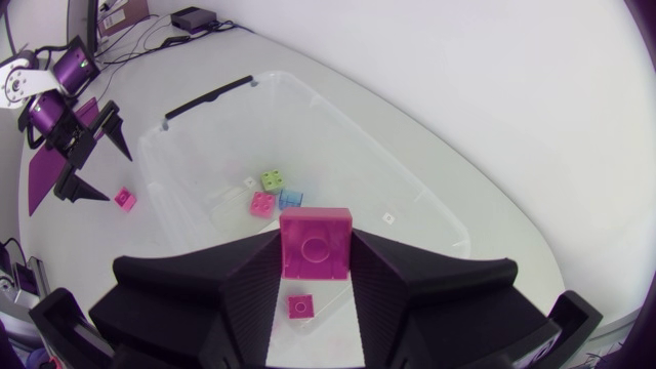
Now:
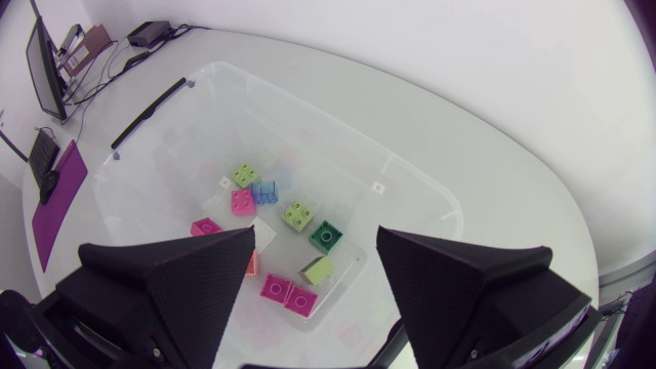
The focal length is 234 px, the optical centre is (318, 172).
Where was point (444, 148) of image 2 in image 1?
[449, 195]
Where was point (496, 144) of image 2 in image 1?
[495, 200]
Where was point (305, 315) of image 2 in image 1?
[303, 320]
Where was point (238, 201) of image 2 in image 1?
[259, 202]
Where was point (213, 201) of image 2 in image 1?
[235, 197]
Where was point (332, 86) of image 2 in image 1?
[362, 119]
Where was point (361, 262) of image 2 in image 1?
hidden
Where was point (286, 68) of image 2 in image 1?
[322, 91]
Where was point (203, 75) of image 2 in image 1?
[268, 79]
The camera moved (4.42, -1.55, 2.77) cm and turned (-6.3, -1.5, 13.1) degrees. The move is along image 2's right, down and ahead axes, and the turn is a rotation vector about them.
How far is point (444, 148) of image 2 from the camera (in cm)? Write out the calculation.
In image 1: (449, 195)
Lens distortion: too large to triangulate
Depth ~ 37.2 cm
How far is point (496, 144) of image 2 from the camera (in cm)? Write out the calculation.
In image 1: (495, 200)
Lens distortion: too large to triangulate
Depth ~ 37.9 cm
